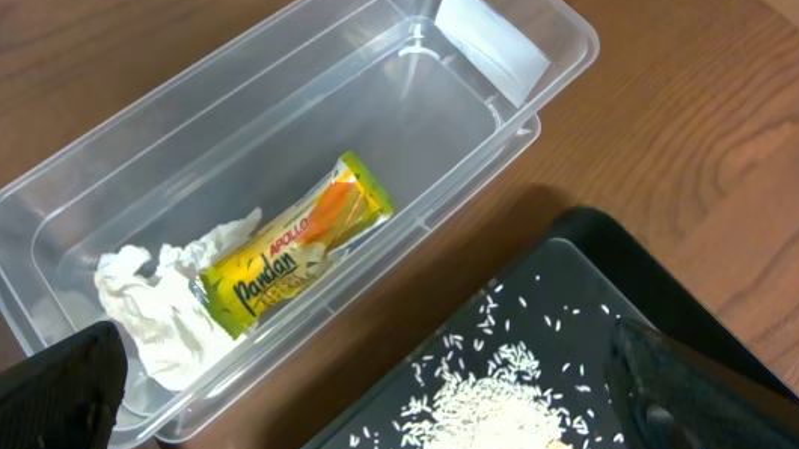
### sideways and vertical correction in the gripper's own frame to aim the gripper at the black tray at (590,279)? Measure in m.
right: 0.154 metres and down: 0.119 metres

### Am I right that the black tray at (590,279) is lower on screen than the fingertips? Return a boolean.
false

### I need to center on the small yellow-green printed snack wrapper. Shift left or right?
left

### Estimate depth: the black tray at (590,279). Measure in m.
0.323 metres

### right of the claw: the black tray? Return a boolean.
true

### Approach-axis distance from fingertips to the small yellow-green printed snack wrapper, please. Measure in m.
0.180 metres

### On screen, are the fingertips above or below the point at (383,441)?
above

